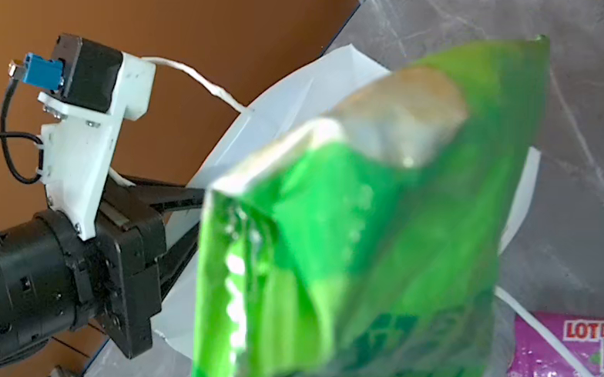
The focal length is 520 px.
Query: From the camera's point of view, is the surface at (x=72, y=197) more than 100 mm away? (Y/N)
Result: Y
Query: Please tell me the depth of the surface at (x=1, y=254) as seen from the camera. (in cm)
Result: About 22.9 cm
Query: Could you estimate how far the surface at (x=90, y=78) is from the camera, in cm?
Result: About 23.3 cm
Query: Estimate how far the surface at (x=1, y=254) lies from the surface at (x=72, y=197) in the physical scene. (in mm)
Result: About 41 mm
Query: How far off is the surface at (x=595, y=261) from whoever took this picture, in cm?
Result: About 49.8 cm
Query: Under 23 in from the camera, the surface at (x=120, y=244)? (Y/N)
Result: Y
